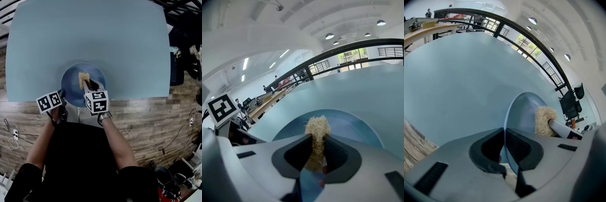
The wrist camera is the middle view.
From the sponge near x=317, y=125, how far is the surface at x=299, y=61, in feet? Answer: 19.4
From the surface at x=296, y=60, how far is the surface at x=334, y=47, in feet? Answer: 13.0
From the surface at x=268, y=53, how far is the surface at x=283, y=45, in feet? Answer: 9.1
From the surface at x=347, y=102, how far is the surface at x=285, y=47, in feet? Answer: 11.4
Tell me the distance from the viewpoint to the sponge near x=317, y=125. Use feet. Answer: 0.3
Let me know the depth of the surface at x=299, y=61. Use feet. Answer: 16.3
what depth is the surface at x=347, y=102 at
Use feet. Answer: 0.7
